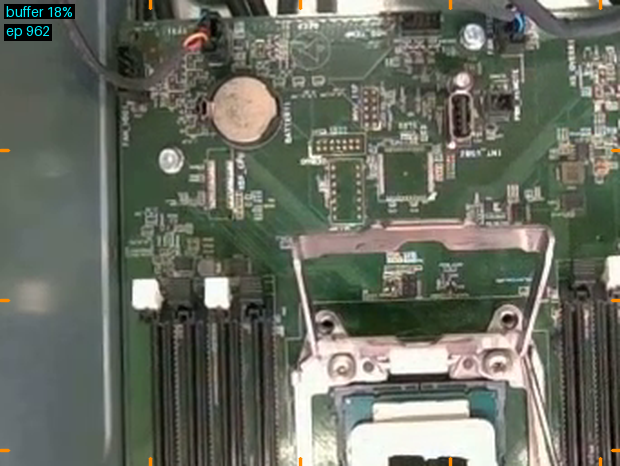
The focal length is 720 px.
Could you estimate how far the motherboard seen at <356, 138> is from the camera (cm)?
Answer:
22.2
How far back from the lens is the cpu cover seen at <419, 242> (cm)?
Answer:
21.9
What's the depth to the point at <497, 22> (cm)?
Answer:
21.7
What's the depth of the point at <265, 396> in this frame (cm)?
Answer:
22.2
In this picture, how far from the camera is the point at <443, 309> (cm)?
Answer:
21.8
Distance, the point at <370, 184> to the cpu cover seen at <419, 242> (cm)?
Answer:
2.3
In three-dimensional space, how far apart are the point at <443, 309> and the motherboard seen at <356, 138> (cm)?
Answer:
5.9
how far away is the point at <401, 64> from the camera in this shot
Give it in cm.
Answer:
22.1
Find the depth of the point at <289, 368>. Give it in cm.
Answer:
22.2
